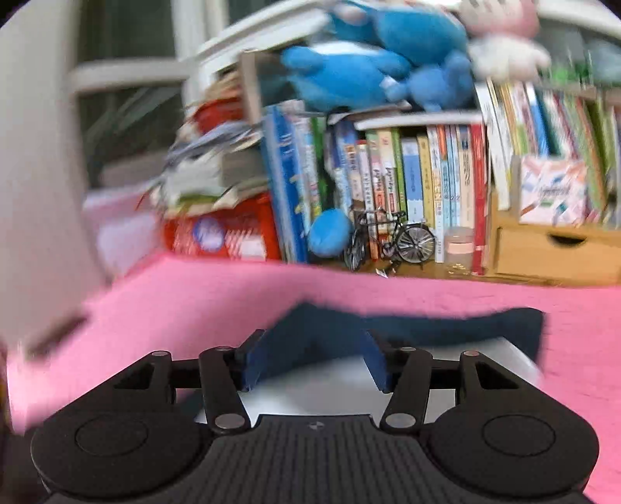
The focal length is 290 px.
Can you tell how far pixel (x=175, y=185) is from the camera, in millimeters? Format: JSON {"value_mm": 548}
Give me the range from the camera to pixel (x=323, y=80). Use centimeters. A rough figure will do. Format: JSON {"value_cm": 39}
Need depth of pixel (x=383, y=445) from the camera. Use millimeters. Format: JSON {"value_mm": 49}
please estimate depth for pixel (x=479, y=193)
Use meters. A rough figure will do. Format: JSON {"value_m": 0.38}
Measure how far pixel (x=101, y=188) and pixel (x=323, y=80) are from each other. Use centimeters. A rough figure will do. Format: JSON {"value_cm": 53}
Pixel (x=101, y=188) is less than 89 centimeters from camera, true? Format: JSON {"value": true}
